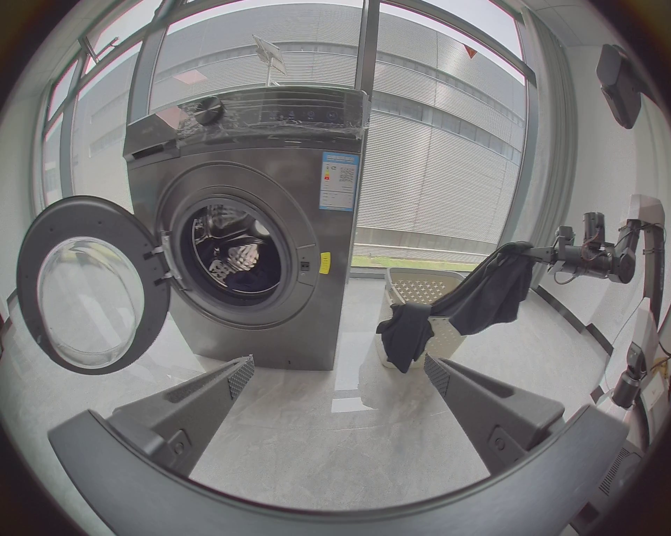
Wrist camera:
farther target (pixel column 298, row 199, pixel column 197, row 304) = pixel column 197, row 304
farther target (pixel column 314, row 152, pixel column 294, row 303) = pixel column 294, row 303
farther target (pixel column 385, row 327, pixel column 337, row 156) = pixel column 385, row 327
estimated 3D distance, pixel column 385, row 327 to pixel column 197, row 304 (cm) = 59.4
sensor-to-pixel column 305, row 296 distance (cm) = 45.8
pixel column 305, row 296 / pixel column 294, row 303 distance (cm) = 3.8
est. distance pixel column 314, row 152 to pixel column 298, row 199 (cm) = 9.5
